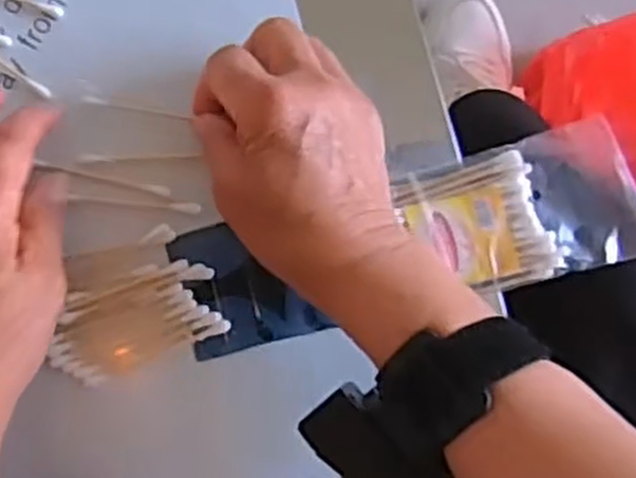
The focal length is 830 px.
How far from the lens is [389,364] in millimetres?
324

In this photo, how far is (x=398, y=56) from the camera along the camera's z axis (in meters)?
0.419

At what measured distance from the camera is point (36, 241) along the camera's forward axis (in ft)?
1.095

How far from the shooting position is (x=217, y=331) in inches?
15.35

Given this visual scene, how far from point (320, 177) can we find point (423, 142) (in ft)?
0.331

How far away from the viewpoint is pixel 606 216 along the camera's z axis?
0.402 metres

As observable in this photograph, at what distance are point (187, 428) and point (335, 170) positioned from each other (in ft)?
0.463

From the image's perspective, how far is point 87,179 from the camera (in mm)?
382

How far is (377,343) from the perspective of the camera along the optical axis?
327 millimetres

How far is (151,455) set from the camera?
1.252 ft

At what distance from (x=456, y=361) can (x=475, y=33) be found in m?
0.591

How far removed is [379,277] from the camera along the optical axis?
0.325 meters

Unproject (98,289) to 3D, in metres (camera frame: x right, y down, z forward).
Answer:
(-0.103, 0.023, 0.382)

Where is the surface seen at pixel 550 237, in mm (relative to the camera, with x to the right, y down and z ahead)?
(102, -2, 399)

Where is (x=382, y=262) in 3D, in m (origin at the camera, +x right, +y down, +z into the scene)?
(0.023, 0.008, 0.328)

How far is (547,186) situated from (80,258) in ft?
0.714
